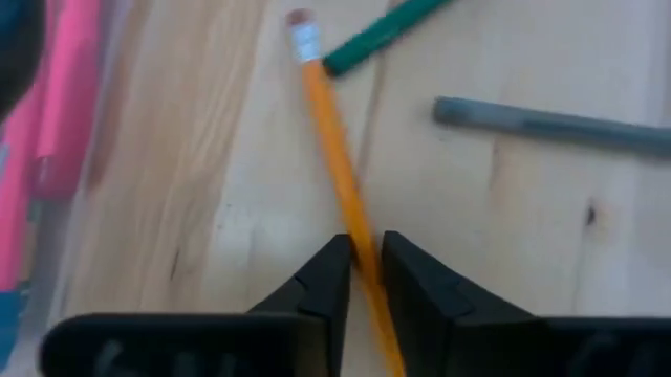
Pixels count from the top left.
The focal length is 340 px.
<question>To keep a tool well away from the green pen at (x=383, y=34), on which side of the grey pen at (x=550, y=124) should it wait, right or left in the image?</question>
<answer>right</answer>
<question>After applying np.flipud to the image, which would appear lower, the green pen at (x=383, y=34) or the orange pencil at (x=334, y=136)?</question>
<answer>the green pen</answer>
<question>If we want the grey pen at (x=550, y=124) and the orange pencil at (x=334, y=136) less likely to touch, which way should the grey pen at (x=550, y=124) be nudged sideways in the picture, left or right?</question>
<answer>right</answer>
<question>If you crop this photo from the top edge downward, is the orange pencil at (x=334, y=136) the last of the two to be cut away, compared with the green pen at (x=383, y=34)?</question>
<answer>yes</answer>
